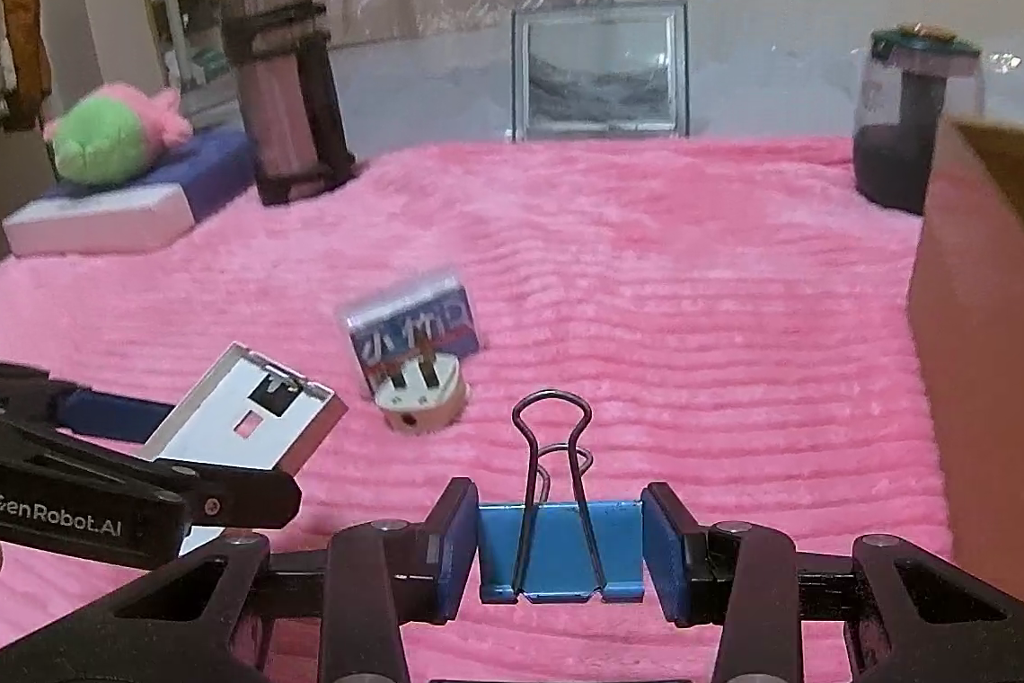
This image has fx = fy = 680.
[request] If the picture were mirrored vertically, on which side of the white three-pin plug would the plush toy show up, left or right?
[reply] left
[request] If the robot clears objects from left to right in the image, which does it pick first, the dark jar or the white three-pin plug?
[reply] the white three-pin plug
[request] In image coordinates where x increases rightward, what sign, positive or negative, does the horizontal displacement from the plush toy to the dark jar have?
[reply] positive
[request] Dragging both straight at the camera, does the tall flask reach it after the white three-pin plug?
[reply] yes
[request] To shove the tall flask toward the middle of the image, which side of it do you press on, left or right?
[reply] left
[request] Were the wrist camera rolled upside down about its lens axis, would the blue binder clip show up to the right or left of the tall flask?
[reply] left
